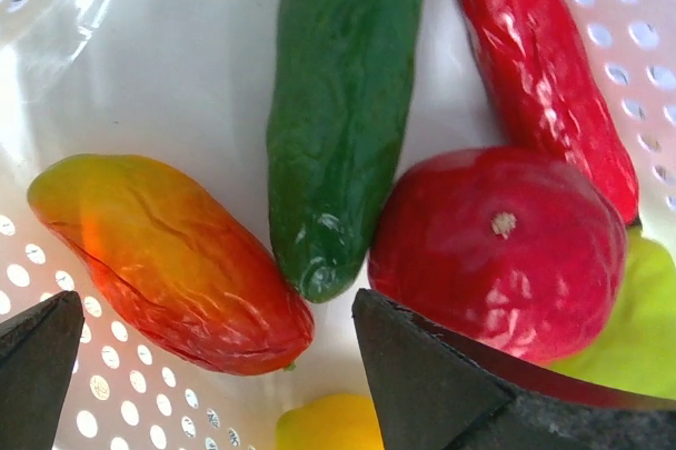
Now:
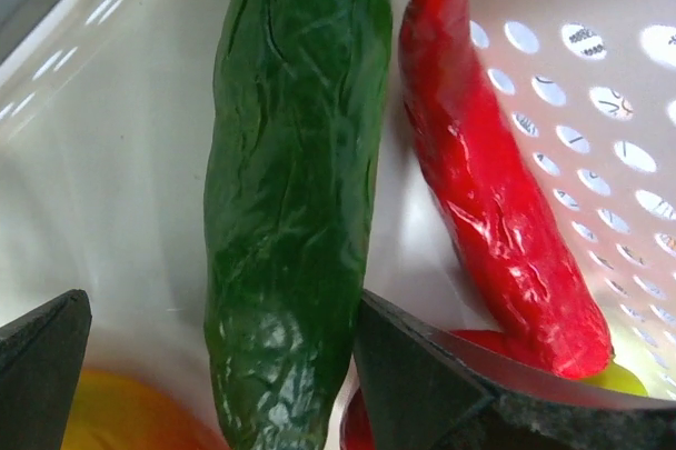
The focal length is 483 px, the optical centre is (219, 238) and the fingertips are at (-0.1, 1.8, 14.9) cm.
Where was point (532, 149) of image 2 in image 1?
out of view
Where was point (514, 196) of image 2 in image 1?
[550, 23]
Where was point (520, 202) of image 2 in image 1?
[557, 30]
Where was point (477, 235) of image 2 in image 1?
[510, 64]
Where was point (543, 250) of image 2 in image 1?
[576, 86]
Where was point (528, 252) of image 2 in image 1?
[561, 87]
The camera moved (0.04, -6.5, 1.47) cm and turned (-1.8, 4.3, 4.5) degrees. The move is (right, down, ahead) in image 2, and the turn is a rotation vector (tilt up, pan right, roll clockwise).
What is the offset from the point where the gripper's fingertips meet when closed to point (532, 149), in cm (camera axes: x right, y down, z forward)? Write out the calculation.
Match in image 1: out of view, so can't triangulate
Depth by eye ≈ 13.1 cm
Right of the camera = (x − centre x) × depth ÷ focal length = (532 − 219) × 13.1 ÷ 483 = 8.5 cm
Down from the camera = (y − centre y) × depth ÷ focal length = (149 − 238) × 13.1 ÷ 483 = -2.4 cm
Offset = (right, down, depth) − fingertips = (8.5, -2.4, 13.1) − (-0.1, 1.8, 14.9) = (8.6, -4.2, -1.8) cm
Between the fingers? no
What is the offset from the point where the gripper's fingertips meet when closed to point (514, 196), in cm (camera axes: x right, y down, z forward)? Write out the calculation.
Match in image 1: (550, 23)
Lens distortion: small
Without the rotation = (550, 23) rotated by (1.8, -4.3, -4.5) degrees = (486, -8)
Disparity in y = -8 − 196 = -204 px
Pixels from centre = -8 − 238 = -246 px
Depth = (focal length × move down − pixels from centre × move ahead) ÷ disparity = (483 × (-6.5) − (-246) × 1.47) ÷ (-204) = (-3139.5 − (-361.62)) ÷ (-204) = -2777.88 ÷ (-204) = 13.6 cm
Right of the camera = (x − centre x) × depth ÷ focal length = (514 − 219) × 13.6 ÷ 483 = 8.3 cm
Down from the camera = (y − centre y) × depth ÷ focal length = (196 − 238) × 13.6 ÷ 483 = -1.2 cm
Offset = (right, down, depth) − fingertips = (8.3, -1.2, 13.6) − (-0.1, 1.8, 14.9) = (8.4, -3.0, -1.3) cm
Between the fingers? no
